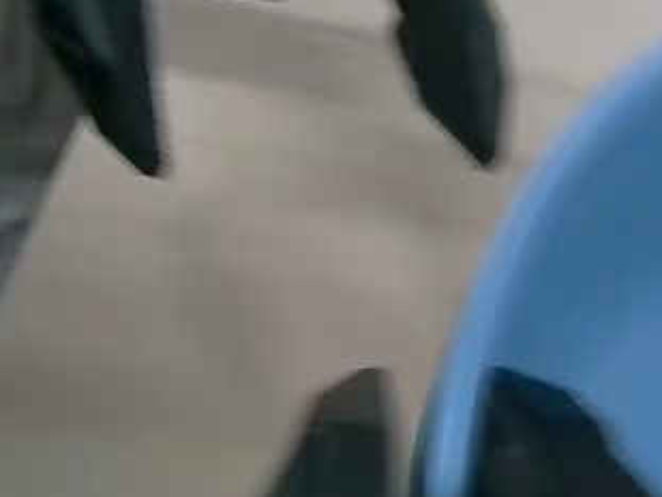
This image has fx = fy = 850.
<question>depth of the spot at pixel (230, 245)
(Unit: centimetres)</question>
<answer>28.0 centimetres</answer>
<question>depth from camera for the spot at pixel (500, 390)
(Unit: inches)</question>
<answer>2.9 inches</answer>
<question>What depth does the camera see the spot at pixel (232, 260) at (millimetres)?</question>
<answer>275 millimetres</answer>
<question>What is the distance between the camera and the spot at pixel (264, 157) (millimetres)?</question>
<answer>310 millimetres</answer>
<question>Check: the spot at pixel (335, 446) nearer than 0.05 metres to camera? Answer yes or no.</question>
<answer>No</answer>
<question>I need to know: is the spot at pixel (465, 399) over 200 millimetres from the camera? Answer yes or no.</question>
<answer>No</answer>
